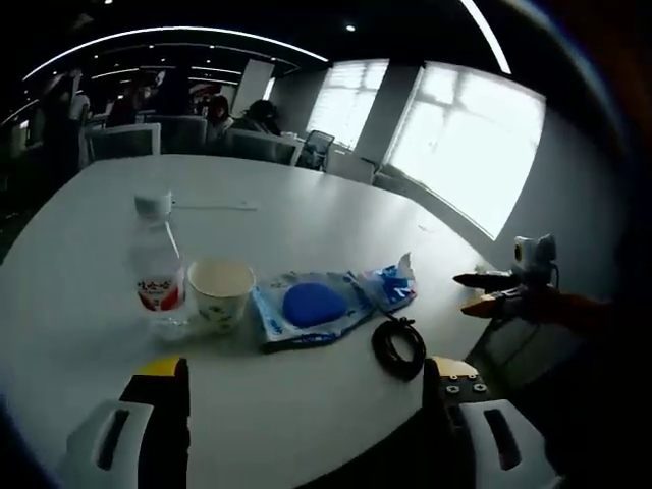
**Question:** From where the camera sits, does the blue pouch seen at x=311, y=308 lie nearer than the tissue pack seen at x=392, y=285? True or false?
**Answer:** True.

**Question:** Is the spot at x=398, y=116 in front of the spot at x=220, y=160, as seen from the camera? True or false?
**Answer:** False.

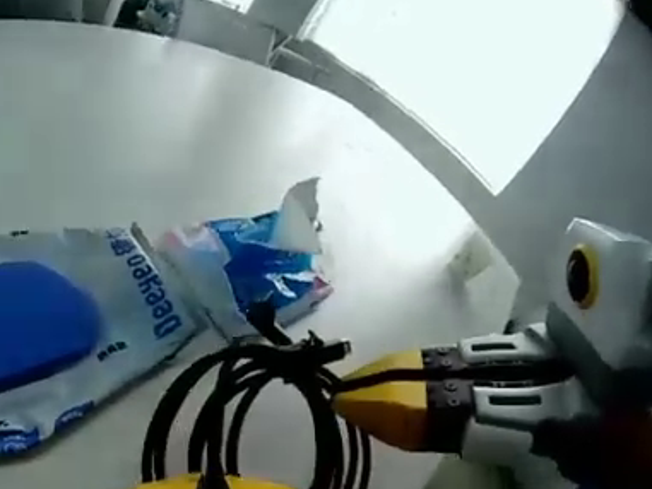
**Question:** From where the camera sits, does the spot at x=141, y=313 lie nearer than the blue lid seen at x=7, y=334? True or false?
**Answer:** False.

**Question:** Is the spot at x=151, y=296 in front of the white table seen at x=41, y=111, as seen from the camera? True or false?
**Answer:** True.

